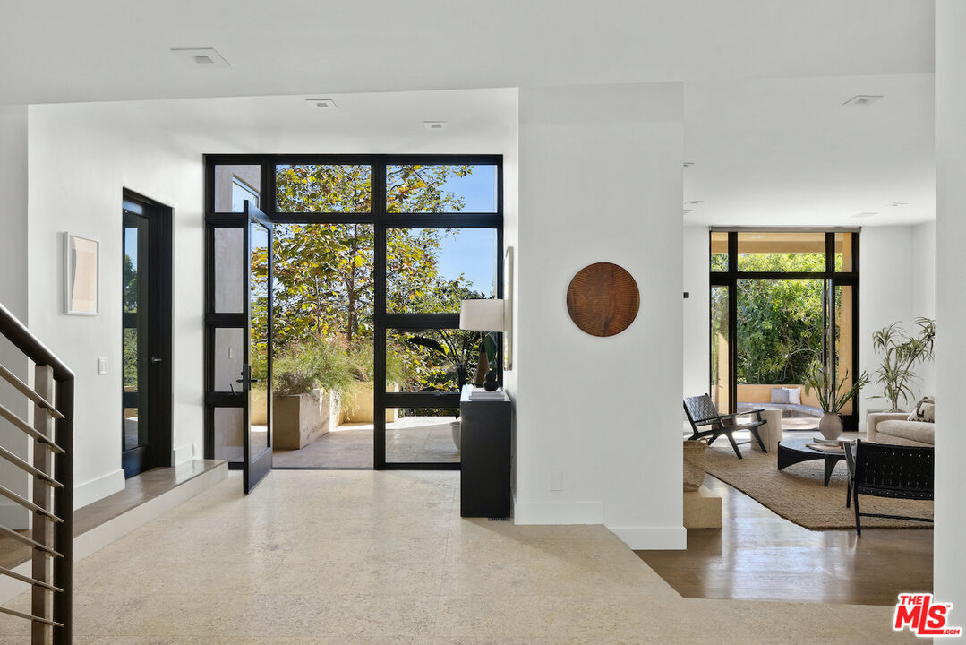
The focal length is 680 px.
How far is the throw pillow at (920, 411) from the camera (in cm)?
691.4
